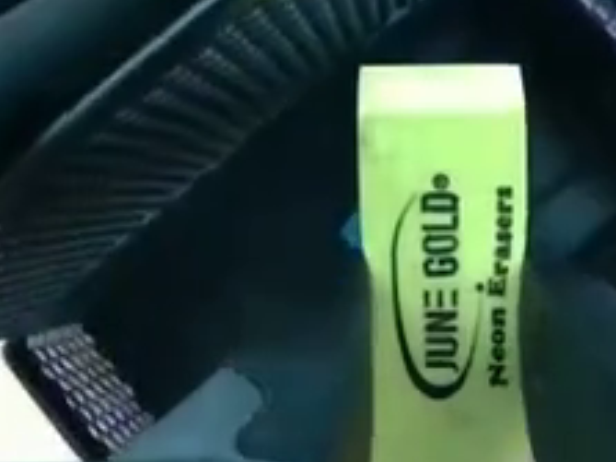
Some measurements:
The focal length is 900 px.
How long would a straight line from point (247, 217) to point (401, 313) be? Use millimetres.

Approx. 81 mm

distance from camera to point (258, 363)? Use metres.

Approx. 0.078 m

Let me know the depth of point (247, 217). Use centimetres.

Approx. 17.3 cm

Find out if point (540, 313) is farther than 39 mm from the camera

Yes

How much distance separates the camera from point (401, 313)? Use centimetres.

Approx. 9.6 cm

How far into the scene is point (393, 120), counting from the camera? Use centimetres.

Approx. 9.2 cm

